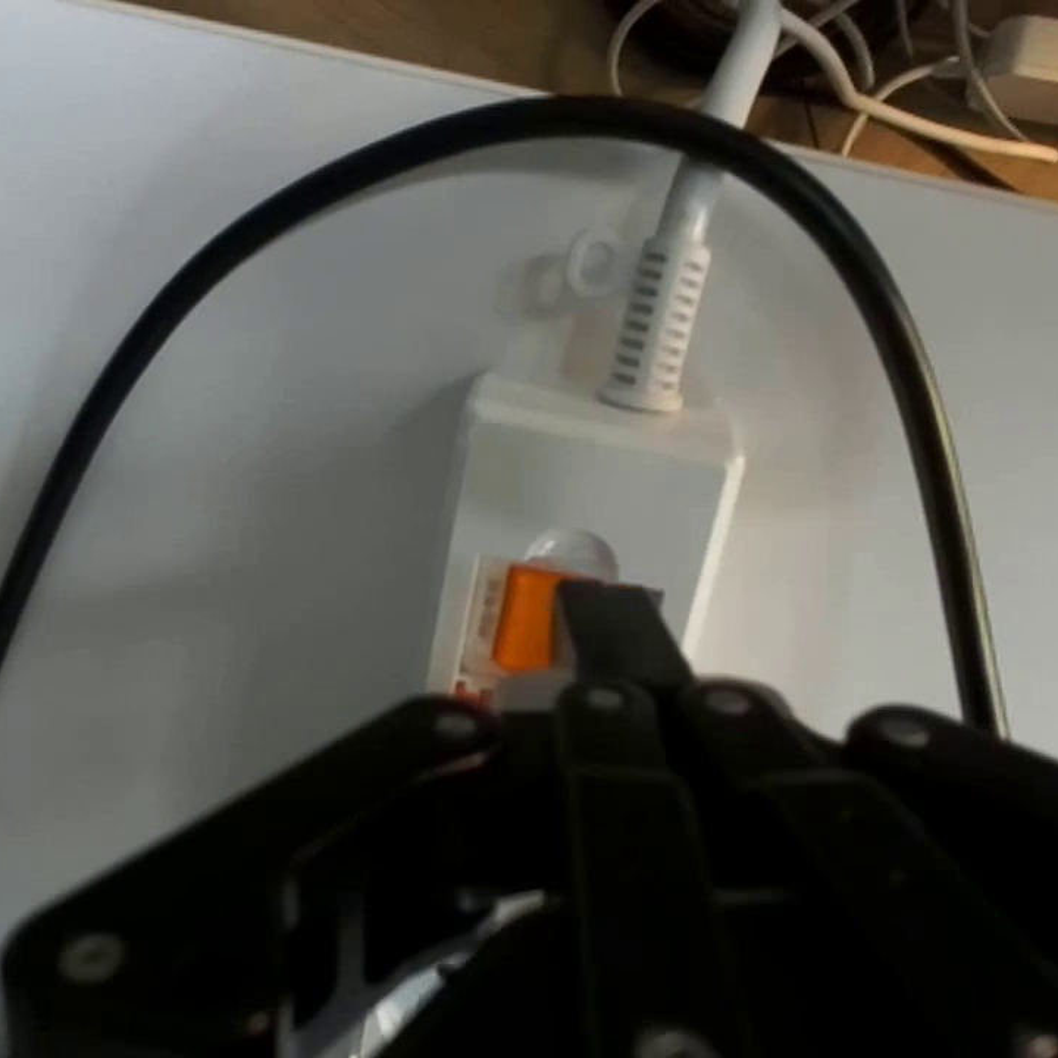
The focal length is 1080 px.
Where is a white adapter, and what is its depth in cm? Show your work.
Pixel: (592, 482)
Opposite edges: (450, 520), (717, 563)
Size in pixels = √((717 − 450)² + (563 − 520)²) = 270 px
Actual size ≈ 4.6 cm
Depth = focal length × actual size ÷ size in pixels = 1080 × 4.6 ÷ 270 = 18.4 cm
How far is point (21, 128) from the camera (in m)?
0.222
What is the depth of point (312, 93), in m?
0.210
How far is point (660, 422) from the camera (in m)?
0.189
